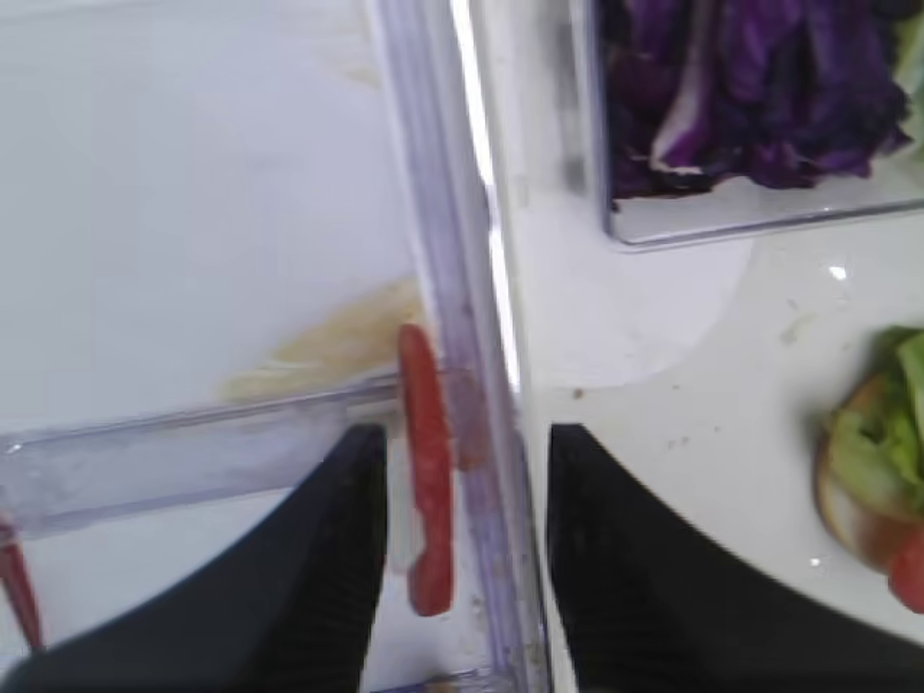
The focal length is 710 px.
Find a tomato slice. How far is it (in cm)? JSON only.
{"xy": [425, 410], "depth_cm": 20.5}
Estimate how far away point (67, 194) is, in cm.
21.4
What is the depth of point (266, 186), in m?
0.22
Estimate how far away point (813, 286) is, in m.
0.25
